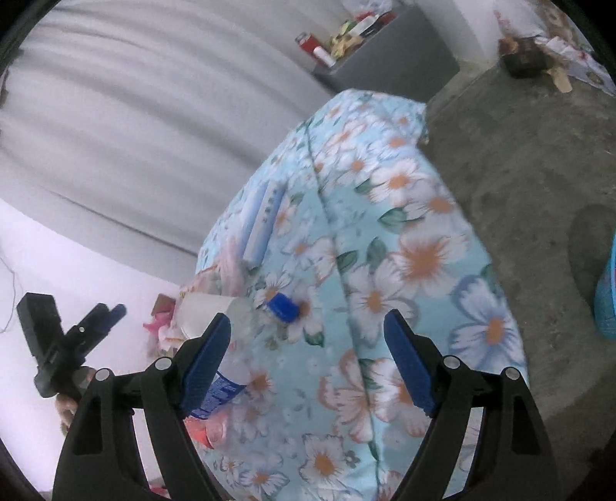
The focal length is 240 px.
(1) Which is nearer to us in this shot, the cloth at x=385, y=231 or the spot at x=264, y=140? Return JSON.
Solution: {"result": "cloth at x=385, y=231"}
(2) How much distance separates the camera from the spot at x=139, y=255 (cm)? Roughly is fine. Return JSON.
Solution: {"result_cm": 118}
(3) Would you say the bottle at x=230, y=376 sits under 15 cm away from the camera? Return JSON.
Solution: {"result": false}
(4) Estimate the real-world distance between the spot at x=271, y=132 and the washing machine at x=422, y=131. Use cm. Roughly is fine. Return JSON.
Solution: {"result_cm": null}
